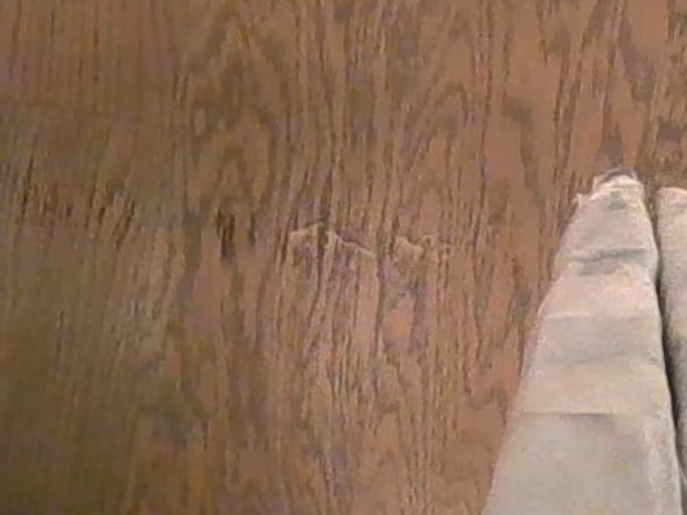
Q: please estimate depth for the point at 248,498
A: 611 mm.
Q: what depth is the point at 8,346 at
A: 628 mm.
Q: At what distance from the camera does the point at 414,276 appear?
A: 586 mm.
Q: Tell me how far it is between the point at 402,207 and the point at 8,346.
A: 241 mm.
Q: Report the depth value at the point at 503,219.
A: 575 mm.
